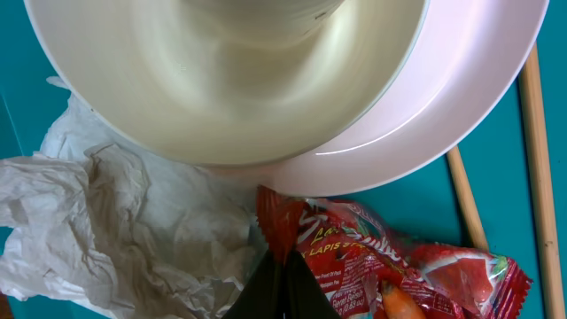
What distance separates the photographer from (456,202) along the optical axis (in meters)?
0.138

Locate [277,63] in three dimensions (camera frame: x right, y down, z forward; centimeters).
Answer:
(-0.3, -4.3, 12.7)

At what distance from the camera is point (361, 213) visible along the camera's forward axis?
128mm

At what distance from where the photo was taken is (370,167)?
12.3 cm

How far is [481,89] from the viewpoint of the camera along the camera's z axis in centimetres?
11.8

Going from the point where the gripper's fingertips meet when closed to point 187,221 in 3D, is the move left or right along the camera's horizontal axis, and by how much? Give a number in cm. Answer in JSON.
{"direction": "left", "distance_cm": 4.1}

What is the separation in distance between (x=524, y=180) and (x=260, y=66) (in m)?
0.137

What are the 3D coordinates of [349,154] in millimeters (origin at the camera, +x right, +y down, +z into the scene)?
(29, -3, 130)

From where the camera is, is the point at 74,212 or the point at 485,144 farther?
the point at 485,144

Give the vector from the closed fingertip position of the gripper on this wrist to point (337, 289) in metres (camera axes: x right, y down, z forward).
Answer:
(0.023, 0.021, 0.027)

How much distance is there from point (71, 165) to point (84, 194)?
0.015 metres

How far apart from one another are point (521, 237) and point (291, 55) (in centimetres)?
14.3

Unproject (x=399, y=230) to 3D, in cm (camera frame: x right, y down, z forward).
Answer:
(5.6, 3.4, 14.0)

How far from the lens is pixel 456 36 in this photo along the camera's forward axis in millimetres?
125

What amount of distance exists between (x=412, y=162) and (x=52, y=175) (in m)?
0.146

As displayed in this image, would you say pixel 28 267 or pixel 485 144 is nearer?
pixel 28 267

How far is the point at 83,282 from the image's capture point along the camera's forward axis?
0.357 feet

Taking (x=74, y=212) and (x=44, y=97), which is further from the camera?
(x=44, y=97)

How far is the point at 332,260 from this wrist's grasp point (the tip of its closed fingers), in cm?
3.2

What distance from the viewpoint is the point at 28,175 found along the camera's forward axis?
0.368 feet

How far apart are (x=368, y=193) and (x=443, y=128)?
43 millimetres

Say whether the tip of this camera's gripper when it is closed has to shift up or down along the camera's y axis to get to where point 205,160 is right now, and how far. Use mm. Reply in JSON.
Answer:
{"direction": "up", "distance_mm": 34}

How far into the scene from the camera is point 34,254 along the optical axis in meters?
0.109

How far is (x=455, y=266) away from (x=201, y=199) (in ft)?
0.373

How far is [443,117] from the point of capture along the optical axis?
0.122 metres
